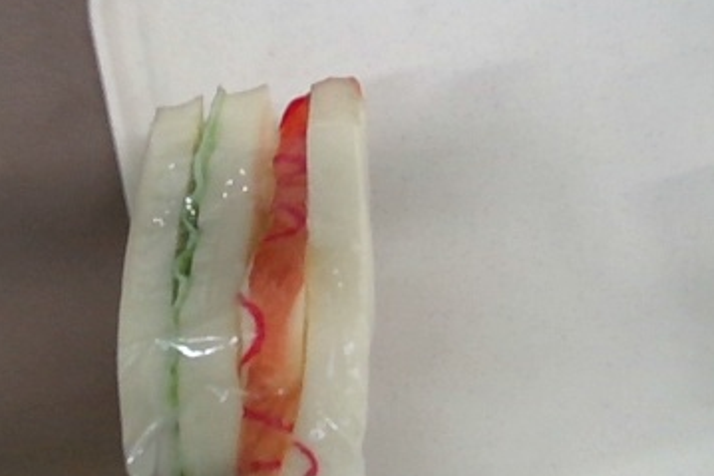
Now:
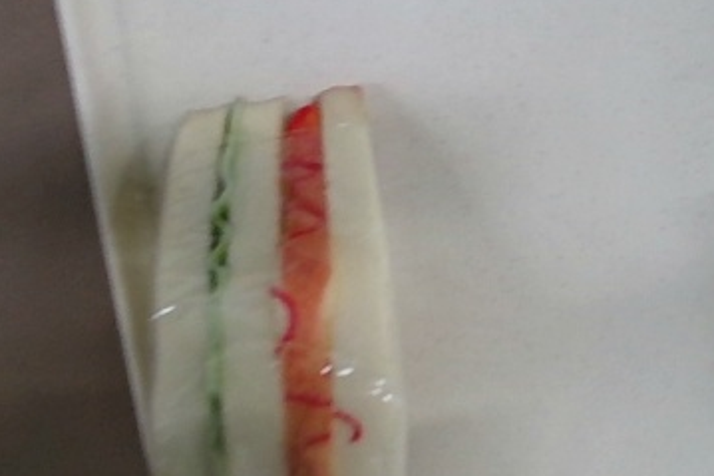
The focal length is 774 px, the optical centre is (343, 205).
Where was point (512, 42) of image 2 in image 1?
[485, 50]
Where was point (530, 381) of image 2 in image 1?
[512, 350]
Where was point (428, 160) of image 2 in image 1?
[416, 155]
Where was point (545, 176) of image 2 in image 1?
[519, 166]
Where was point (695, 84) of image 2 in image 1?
[647, 82]
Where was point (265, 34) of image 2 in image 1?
[270, 49]
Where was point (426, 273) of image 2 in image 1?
[417, 256]
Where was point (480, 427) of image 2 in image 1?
[469, 393]
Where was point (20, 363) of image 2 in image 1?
[59, 346]
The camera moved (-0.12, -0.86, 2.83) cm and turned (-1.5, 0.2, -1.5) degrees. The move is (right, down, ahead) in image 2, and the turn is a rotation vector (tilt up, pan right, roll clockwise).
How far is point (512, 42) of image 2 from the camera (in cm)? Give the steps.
Same point in image 1: (485, 50)
Lens distortion: small
Without the rotation = (485, 50) rotated by (1.5, -0.2, 1.5) degrees = (487, 33)
Disparity in x = 487 - 512 = -25 px
Pixels from centre = 487 - 343 = 144 px
Depth = (focal length * move right - pixels from centre * move ahead) / disparity = (774 * (-0.12) - 144 * 2.83) / (-25) = (-92.88 - 407.52) / (-25) = -500.4 / (-25) = 20.0 cm
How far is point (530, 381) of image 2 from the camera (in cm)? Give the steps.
Same point in image 1: (512, 350)
Lens distortion: small
Without the rotation = (512, 350) rotated by (1.5, -0.2, 1.5) degrees = (505, 333)
Disparity in y = 333 - 381 = -48 px
Pixels from centre = 333 - 205 = 128 px
Depth = (focal length * move down - pixels from centre * move ahead) / disparity = (774 * (-0.86) - 128 * 2.83) / (-48) = (-665.64 - 362.24) / (-48) = -1027.88 / (-48) = 21.4 cm
